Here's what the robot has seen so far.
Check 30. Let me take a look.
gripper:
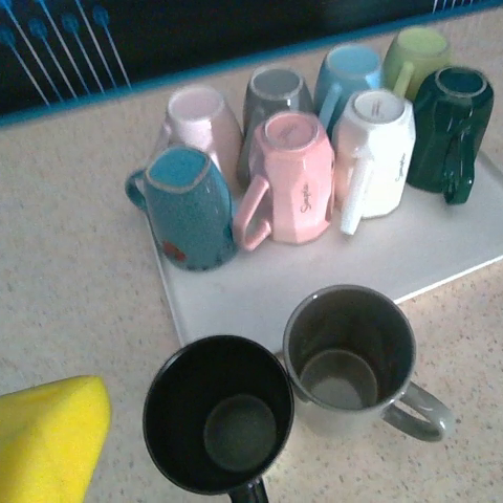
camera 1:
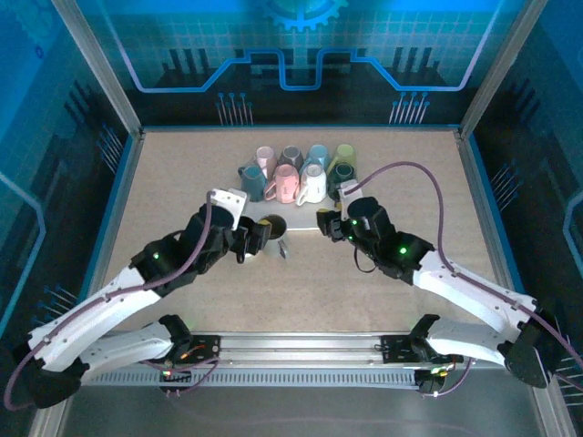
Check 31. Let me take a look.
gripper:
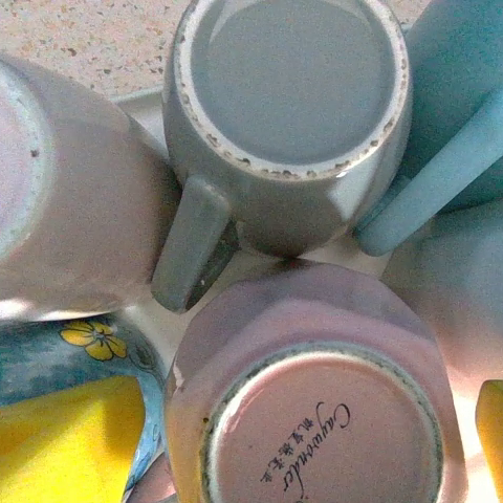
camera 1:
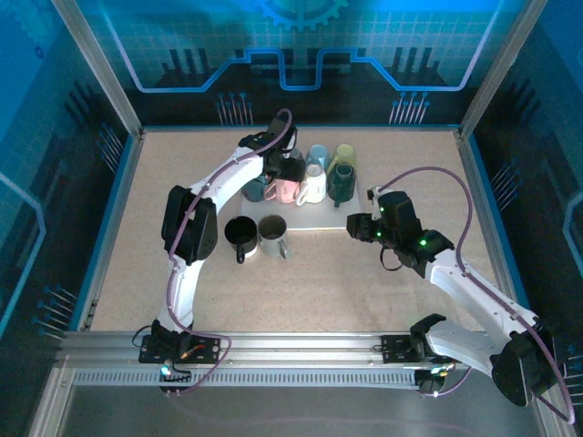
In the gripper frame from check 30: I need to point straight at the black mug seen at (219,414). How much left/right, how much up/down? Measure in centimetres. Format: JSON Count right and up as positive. {"right_cm": -7.0, "up_cm": -19.0}
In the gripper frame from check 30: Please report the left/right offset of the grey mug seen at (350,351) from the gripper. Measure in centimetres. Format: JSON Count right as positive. {"right_cm": 3.5}
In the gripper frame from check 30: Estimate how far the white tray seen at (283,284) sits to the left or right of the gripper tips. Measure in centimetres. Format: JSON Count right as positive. {"right_cm": -2.5}
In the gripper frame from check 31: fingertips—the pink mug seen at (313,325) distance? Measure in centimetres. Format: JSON {"answer_cm": 2.5}
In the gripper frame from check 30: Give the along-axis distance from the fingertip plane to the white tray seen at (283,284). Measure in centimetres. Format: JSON {"answer_cm": 26.5}
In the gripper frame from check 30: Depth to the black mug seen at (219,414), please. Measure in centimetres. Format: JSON {"answer_cm": 32.3}
